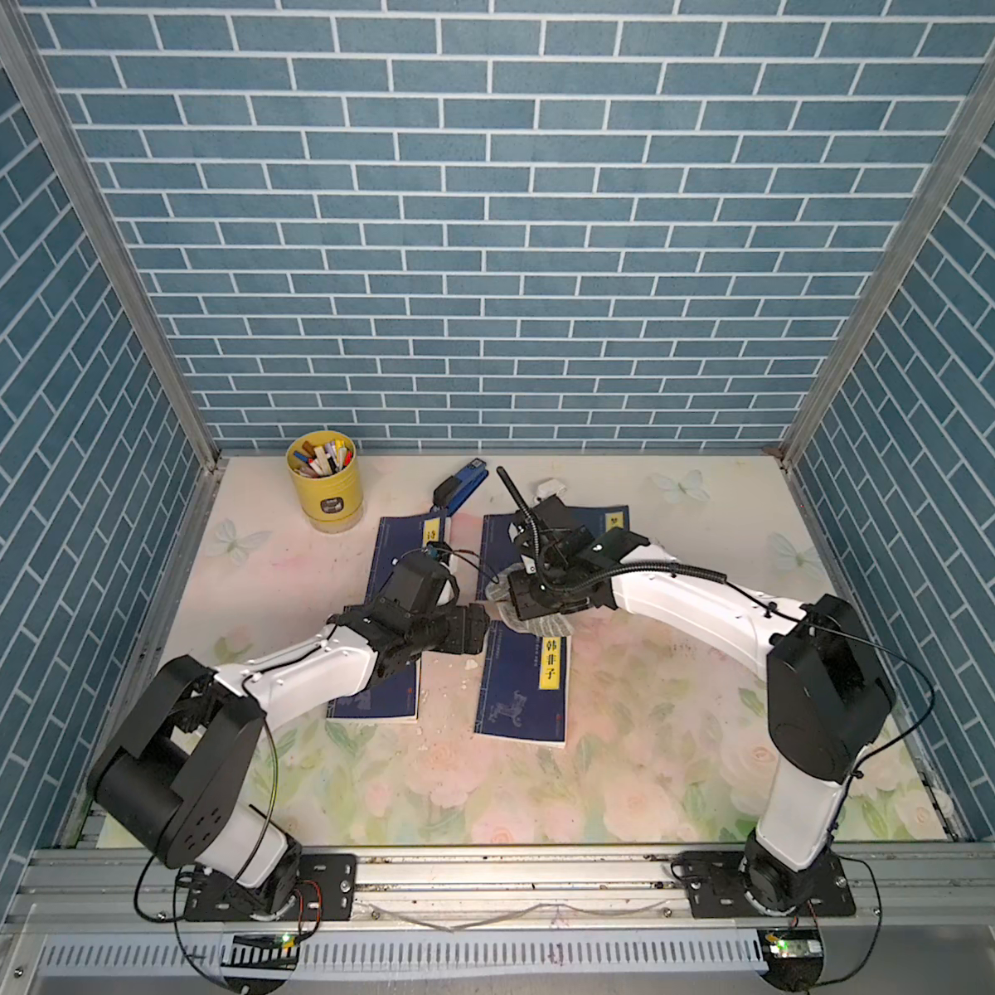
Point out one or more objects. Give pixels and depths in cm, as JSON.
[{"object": "yellow pen cup", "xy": [327, 482], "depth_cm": 100.4}, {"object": "aluminium base rail", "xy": [380, 890], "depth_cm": 76.4}, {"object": "blue black stapler", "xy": [449, 495], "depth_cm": 110.8}]
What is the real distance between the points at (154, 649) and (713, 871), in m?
0.875
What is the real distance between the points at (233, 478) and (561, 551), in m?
0.771
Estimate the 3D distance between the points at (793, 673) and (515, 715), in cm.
48.2
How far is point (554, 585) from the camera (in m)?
0.681
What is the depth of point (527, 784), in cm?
83.5
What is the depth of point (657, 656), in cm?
96.0
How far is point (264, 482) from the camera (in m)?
1.192
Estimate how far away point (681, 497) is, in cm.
117.4
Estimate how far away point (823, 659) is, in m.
0.542
